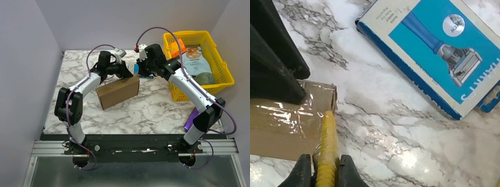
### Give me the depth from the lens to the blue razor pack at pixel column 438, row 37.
15.5 inches

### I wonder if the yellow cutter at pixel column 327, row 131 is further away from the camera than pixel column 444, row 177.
Nope

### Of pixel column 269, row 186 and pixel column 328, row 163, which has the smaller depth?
Pixel column 328, row 163

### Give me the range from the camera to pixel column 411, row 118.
15.9 inches

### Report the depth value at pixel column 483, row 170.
16.3 inches

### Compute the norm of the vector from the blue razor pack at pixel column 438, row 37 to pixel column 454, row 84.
2.6 inches

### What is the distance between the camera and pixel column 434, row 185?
15.8 inches

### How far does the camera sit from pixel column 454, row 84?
15.4 inches

